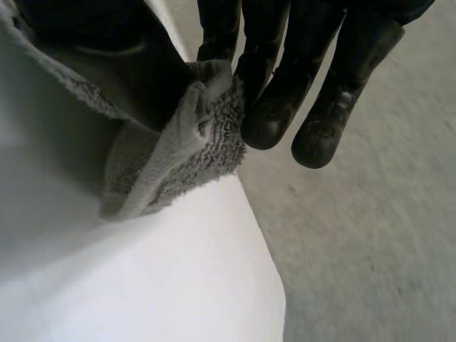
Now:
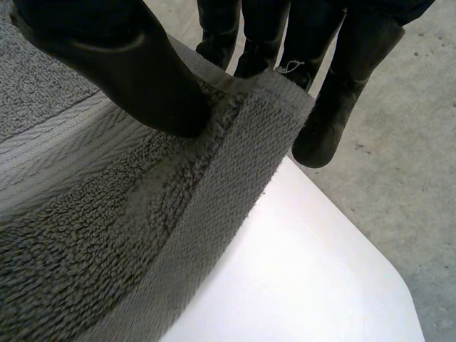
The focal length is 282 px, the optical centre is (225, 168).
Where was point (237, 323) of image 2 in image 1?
[185, 278]
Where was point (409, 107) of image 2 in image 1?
[332, 176]
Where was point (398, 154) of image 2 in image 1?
[314, 204]
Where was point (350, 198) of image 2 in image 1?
[271, 224]
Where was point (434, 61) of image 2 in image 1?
[358, 152]
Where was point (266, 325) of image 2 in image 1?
[199, 285]
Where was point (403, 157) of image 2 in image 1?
[316, 207]
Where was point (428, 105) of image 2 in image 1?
[344, 179]
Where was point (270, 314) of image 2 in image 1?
[202, 281]
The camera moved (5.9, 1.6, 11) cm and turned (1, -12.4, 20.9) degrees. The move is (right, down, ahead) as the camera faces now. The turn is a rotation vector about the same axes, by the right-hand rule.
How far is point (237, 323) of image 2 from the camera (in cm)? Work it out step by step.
Match in image 1: (185, 278)
Lens distortion: small
With the camera's turn undone = (185, 278) rotated by (-1, 12.4, -20.9) degrees = (288, 281)
Parallax in x = 288 - 237 = 51 px
Pixels from centre = 288 - 225 = 63 px
Depth = (focal length * move right - pixels from centre * move ahead) / parallax = (282 * 5.9 - 63 * 11) / 51 = (1663.8 - 693) / 51 = 970.8 / 51 = 19.0 cm
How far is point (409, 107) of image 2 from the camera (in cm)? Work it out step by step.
Match in image 1: (332, 176)
Lens distortion: small
With the camera's turn undone = (332, 176) rotated by (-1, 12.4, -20.9) degrees = (404, 127)
Parallax in y = 127 - 107 = 20 px
Pixels from centre = 127 - 168 = -41 px
Depth = (focal length * move down - pixels from centre * move ahead) / parallax = (282 * 1.6 - (-41) * 11) / 20 = (451.2 - (-451)) / 20 = 902.2 / 20 = 45.1 cm
